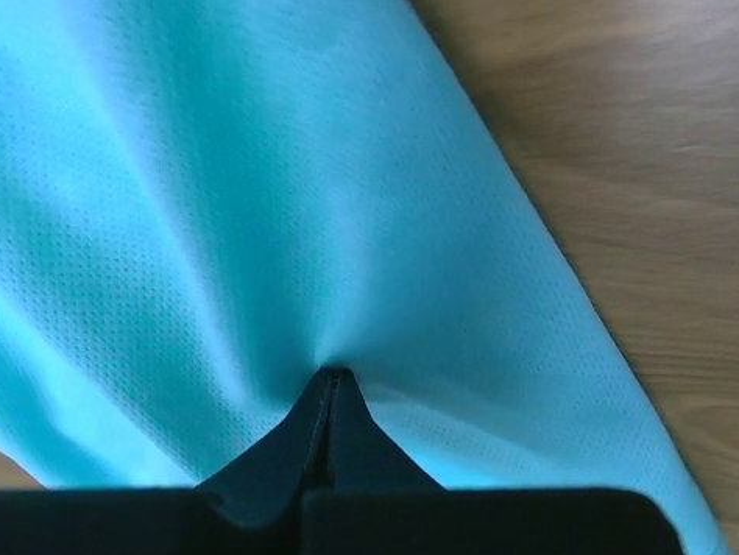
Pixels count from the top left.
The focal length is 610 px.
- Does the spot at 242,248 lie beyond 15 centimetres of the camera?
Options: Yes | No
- No
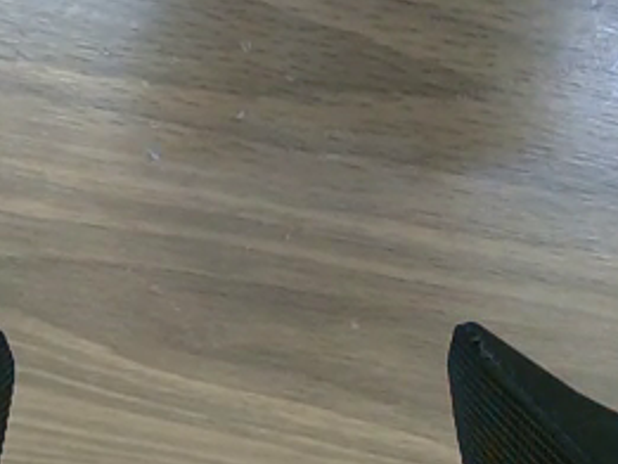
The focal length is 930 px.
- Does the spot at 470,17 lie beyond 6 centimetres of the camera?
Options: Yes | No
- Yes
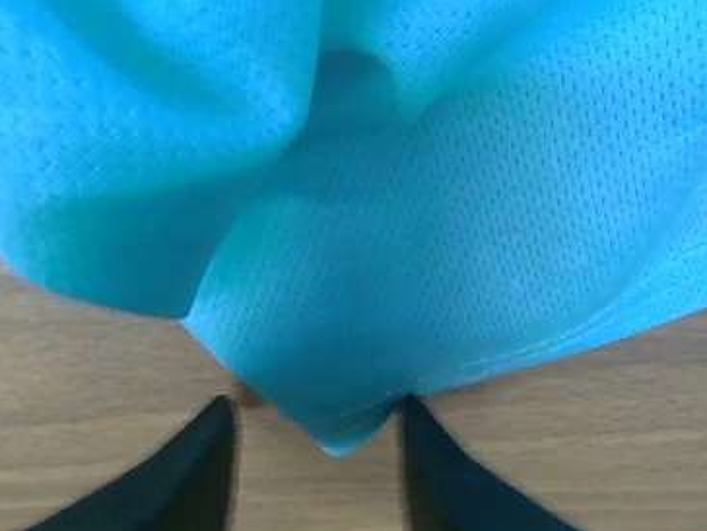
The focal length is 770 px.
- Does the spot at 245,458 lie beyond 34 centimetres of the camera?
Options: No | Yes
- No
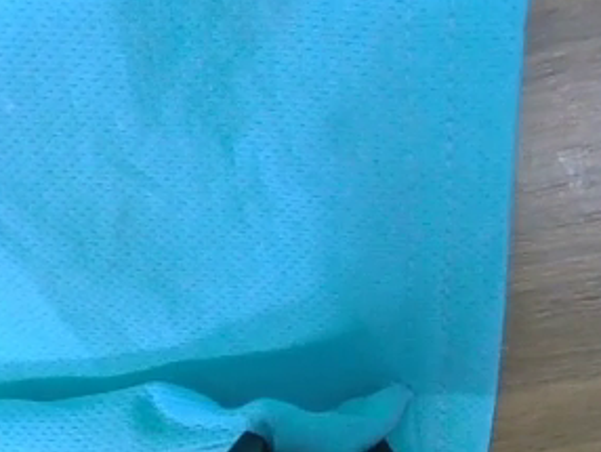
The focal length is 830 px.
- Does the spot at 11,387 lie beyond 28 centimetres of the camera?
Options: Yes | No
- No
